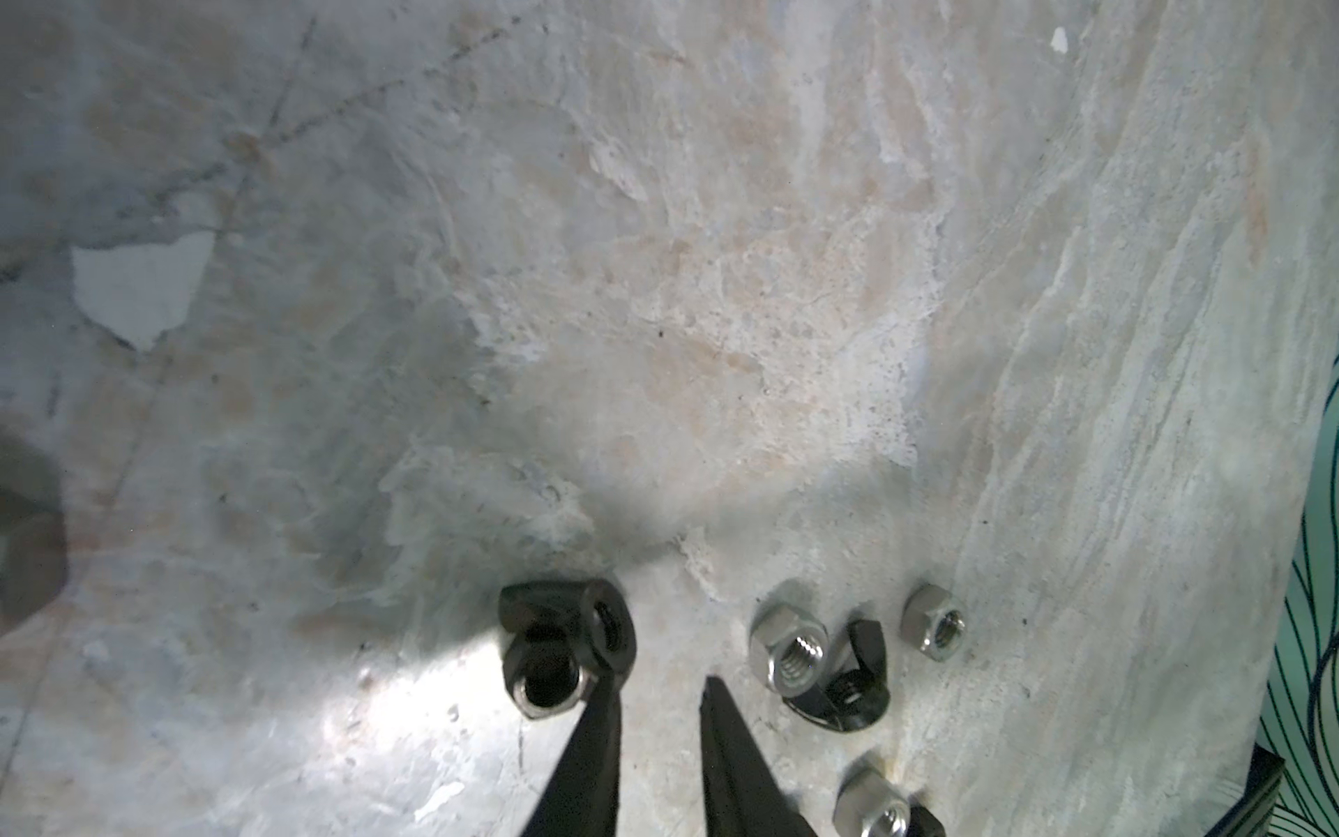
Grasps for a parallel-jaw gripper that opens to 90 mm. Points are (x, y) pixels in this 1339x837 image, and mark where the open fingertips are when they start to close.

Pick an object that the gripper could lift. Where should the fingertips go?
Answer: [[733, 709], [825, 579]]

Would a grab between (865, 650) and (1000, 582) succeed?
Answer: No

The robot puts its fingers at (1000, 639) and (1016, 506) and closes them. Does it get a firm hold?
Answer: No

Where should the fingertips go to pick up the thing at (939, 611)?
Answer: [[899, 677], [955, 559]]

